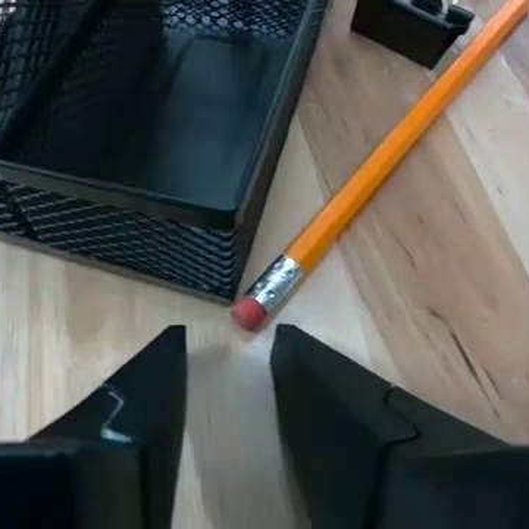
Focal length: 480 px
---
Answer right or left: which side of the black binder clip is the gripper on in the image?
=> Left
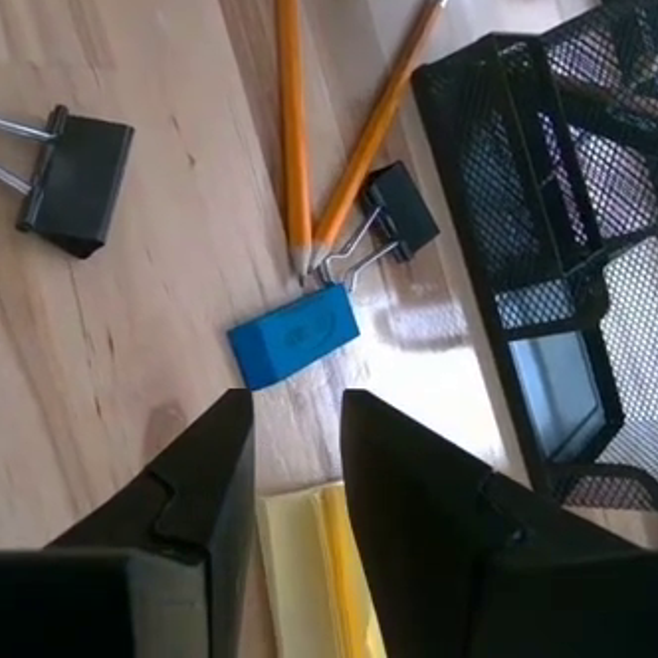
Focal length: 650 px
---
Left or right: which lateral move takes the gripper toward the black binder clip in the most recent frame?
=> Left
